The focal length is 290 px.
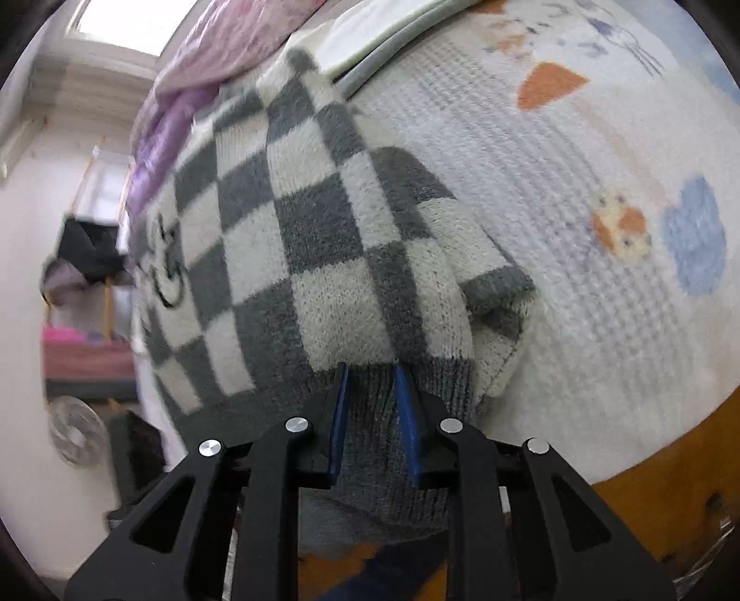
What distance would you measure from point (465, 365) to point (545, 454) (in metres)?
0.05

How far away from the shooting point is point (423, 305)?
117 mm

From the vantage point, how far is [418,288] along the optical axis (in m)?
0.12

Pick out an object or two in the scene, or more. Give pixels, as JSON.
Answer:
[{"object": "sweater", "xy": [296, 241]}]

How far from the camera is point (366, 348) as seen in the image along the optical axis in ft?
0.41

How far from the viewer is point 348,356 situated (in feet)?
0.43

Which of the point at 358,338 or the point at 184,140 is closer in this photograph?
the point at 358,338

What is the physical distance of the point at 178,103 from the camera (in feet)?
1.59

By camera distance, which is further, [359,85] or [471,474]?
[359,85]

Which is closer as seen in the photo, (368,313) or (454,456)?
(454,456)

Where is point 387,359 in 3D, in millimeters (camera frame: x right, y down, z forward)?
(8, 26, 122)

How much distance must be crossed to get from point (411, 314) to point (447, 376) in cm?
3.0

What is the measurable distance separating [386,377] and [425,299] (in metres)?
0.04

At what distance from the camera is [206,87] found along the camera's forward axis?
47.5 cm

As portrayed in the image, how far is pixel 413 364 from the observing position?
4.61 inches

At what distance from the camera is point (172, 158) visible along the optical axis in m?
0.59

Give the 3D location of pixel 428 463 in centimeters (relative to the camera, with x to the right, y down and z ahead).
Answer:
(1.6, 4.5, 6.8)

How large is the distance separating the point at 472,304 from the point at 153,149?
0.93 meters
